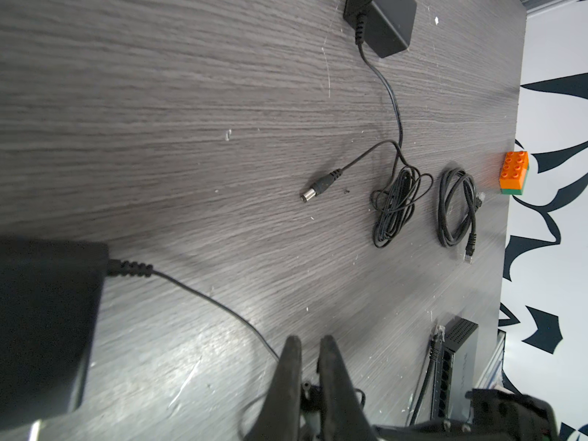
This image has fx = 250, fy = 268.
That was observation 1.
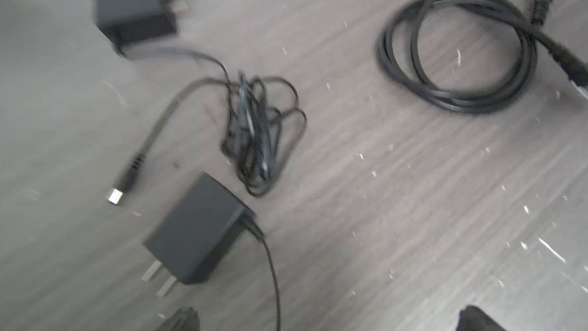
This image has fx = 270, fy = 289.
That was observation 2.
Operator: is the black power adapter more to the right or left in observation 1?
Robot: right
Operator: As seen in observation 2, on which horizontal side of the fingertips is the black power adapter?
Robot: left
